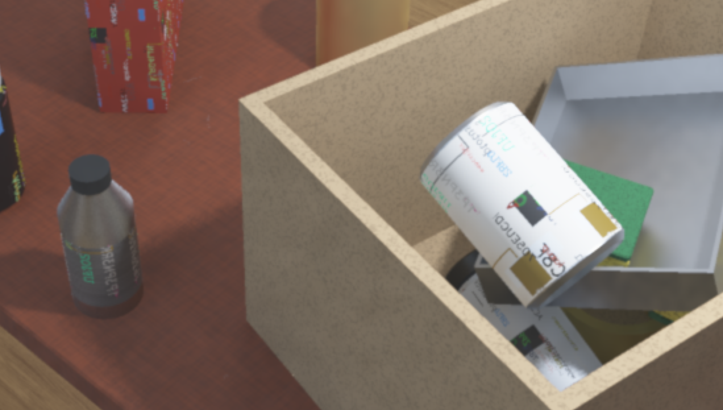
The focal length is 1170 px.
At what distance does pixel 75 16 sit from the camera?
118.8cm

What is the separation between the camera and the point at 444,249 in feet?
3.173

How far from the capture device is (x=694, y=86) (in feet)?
2.911

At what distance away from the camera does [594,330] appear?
2.798 feet

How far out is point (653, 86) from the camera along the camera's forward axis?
0.900 metres

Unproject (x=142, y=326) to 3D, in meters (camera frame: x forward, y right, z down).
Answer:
(0.897, -0.169, 0.094)

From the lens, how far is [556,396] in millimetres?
595

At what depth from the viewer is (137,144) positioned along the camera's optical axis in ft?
3.441

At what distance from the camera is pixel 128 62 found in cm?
103.9

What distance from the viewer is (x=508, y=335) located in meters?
0.804

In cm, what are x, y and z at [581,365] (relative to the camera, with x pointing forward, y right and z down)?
(79.0, 14.6, 10.7)

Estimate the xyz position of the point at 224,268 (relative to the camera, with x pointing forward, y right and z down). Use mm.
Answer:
(945, -111, 52)

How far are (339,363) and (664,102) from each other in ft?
1.061
